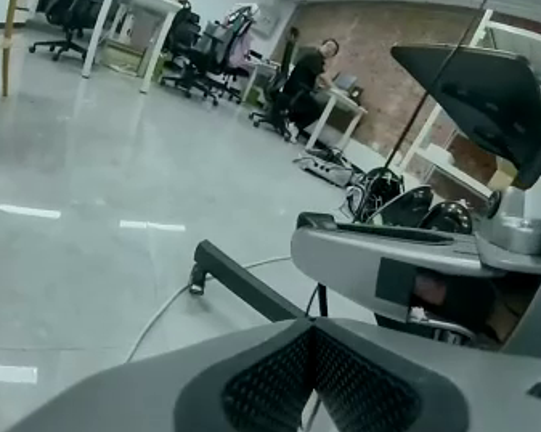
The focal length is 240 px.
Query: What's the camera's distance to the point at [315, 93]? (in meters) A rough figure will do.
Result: 2.61
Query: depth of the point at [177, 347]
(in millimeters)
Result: 417
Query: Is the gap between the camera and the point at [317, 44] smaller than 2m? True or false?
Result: False
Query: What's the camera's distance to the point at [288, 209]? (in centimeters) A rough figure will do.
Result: 114
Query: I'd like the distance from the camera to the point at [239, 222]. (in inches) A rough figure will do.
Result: 34
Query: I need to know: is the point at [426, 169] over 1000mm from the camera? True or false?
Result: True
